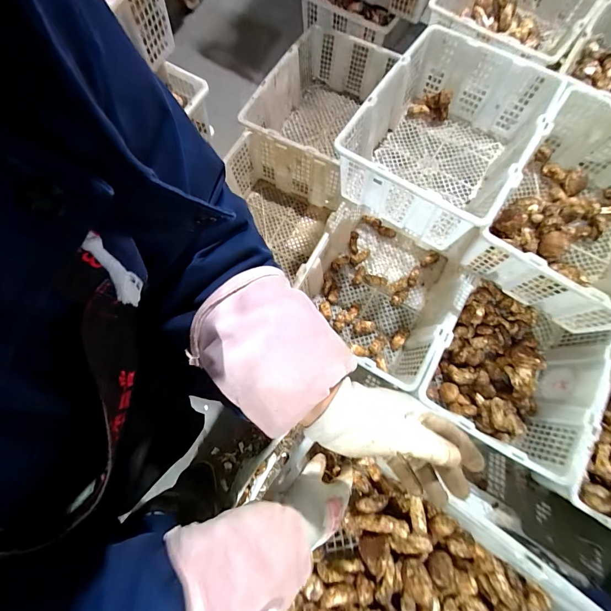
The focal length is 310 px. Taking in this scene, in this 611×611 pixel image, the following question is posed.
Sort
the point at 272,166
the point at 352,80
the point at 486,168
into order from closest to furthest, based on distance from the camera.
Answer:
the point at 486,168
the point at 272,166
the point at 352,80

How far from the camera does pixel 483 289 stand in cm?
89.1

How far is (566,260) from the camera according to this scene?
0.70 metres

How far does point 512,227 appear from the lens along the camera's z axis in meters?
0.71

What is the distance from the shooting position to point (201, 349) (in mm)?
288

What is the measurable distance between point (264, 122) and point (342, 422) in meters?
1.05

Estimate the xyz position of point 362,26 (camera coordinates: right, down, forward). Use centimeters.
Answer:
(18.8, -92.0, 102.1)

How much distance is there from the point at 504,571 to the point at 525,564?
6.04 inches

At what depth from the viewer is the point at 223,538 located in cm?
31.2

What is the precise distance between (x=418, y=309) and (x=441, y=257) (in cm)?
17.7

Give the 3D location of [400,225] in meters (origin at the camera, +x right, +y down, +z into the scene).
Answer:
(0.236, -0.199, 0.768)

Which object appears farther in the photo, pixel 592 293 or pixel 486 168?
pixel 486 168

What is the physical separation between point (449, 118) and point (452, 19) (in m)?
0.22

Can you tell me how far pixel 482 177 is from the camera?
0.82m

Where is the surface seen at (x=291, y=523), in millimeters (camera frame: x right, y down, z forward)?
(-15, 238, 339)

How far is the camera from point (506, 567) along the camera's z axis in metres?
0.51

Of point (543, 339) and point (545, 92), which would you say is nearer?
point (545, 92)

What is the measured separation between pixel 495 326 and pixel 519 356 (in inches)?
3.70

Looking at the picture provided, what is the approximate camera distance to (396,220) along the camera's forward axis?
2.510ft

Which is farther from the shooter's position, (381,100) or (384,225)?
(384,225)

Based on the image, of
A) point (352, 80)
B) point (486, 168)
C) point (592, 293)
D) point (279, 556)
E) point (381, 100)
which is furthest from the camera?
point (352, 80)

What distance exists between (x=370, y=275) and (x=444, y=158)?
0.37 metres

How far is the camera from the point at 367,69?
1.03 meters
